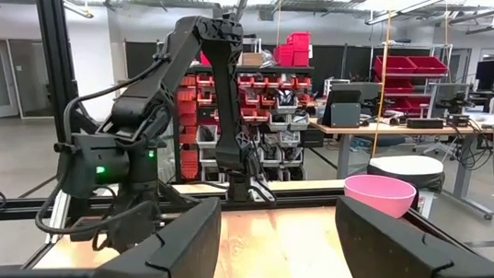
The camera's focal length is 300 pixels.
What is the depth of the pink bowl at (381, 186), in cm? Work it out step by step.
Real size: about 14.7 cm
Opposite edges: (349, 176), (410, 204)
Size in pixels = sqrt((410 - 349)^2 + (204 - 176)^2) = 67 px
Depth = focal length * real size / size in pixels = 300 * 14.7 / 67 = 65.8 cm
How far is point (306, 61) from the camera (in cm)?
224.3
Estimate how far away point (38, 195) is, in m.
2.801
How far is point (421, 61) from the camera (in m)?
4.623
